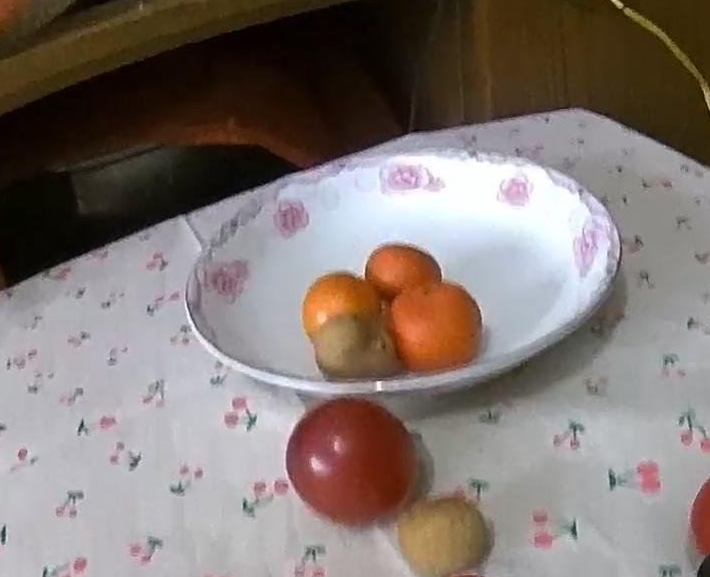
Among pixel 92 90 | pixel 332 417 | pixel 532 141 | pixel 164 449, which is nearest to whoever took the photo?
pixel 332 417

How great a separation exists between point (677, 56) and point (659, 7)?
0.041 metres

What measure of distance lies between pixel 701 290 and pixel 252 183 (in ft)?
1.062

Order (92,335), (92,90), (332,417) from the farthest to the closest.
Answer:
(92,90)
(92,335)
(332,417)

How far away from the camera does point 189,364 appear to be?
1.073 feet

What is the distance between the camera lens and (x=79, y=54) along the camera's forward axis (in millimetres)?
371

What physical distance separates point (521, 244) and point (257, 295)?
12.4 centimetres

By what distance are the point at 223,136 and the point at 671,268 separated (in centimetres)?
28.8

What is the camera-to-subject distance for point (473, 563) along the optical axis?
21.0 centimetres

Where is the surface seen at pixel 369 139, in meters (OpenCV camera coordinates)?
(0.009, -0.119, 0.586)

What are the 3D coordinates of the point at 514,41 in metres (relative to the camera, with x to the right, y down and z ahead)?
(0.103, -0.177, 0.493)

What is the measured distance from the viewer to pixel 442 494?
241 millimetres

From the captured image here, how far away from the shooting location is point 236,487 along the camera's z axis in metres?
0.261

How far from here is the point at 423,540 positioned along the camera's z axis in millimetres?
207

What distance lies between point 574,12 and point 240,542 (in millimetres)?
425

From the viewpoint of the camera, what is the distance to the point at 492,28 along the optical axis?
48.6cm

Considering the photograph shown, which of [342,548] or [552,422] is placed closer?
[342,548]

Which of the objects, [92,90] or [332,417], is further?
[92,90]

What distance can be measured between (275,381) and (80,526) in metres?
0.094

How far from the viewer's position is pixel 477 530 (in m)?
0.211

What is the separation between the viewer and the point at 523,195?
35.7 centimetres

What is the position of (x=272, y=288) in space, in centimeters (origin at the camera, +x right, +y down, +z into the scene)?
(-3.8, 0.0, 34.6)

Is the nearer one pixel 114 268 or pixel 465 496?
pixel 465 496
